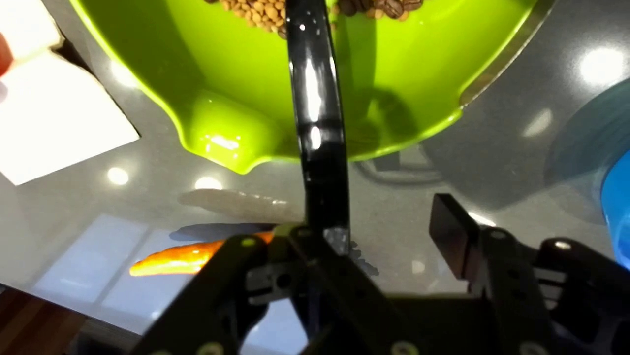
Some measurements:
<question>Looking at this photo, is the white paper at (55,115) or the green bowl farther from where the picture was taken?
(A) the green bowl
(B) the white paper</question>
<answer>(B)</answer>
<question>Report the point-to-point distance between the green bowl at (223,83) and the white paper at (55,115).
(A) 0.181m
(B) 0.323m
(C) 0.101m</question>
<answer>(A)</answer>
